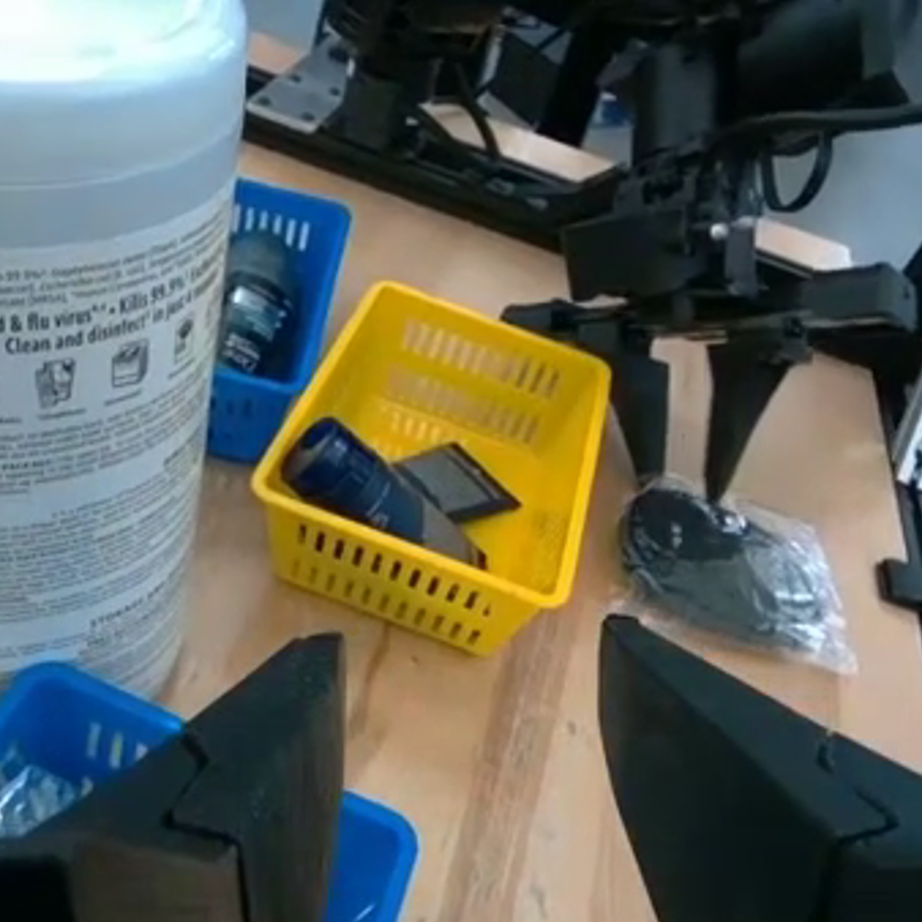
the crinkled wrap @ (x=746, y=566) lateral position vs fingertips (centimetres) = 15.2 right
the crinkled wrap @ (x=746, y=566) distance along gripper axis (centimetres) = 26.6
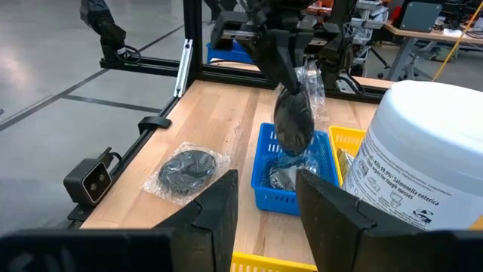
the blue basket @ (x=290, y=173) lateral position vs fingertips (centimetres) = 5.4 right
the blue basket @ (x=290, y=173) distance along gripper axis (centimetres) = 19.4
